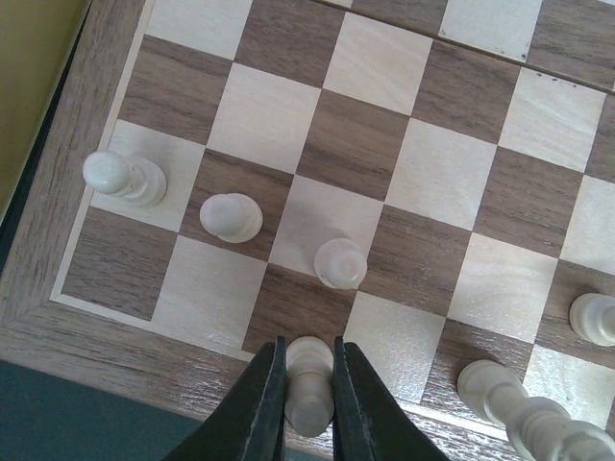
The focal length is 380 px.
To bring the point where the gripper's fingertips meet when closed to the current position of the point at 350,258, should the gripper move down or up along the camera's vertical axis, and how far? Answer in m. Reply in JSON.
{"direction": "up", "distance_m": 0.027}

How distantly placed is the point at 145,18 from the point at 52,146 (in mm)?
52

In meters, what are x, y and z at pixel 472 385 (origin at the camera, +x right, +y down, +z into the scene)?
(0.051, 0.047, 0.116)

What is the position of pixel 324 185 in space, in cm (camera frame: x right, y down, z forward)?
(0.5, -1.6, 12.3)

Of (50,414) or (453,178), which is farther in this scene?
(50,414)

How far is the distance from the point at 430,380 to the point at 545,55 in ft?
0.378

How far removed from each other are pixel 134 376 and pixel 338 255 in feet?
0.263

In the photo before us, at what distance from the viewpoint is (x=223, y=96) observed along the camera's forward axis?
123 mm

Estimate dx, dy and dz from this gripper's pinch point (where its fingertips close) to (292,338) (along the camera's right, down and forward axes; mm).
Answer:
(-6, 1, 27)

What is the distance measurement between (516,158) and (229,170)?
0.312ft

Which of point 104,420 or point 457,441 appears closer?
point 457,441

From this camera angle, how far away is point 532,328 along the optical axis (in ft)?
0.404

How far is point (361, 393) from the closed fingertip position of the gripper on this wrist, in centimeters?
3.2

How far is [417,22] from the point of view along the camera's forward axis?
125 millimetres

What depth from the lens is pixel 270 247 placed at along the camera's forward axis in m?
0.123

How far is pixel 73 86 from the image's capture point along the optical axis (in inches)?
4.83

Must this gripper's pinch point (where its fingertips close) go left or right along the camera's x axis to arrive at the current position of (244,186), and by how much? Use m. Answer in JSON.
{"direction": "left", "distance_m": 0.021}

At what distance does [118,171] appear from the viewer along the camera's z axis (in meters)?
0.097

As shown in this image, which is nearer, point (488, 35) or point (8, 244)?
point (488, 35)

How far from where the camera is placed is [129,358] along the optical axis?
0.398 ft

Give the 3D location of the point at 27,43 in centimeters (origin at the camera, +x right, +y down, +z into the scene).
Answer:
(-9.6, -6.5, 12.7)

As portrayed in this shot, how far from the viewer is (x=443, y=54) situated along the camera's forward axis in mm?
124

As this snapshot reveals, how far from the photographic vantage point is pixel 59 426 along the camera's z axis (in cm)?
14.4

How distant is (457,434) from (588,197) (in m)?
0.090

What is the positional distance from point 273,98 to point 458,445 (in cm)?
12.9
